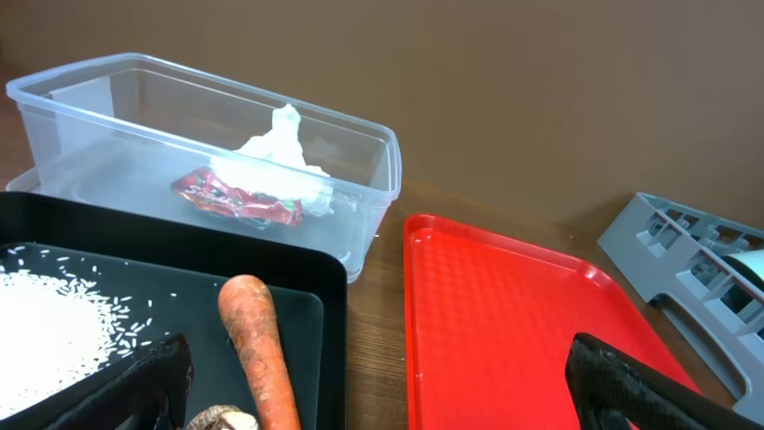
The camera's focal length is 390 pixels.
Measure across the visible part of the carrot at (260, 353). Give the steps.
Real size ≈ 2.7 cm
Edges: (238, 359), (280, 349)
Apparent size = √((280 - 238)² + (359 - 349)²) = 43 px
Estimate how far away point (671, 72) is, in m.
0.531
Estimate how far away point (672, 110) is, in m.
0.557
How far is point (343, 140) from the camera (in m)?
0.477
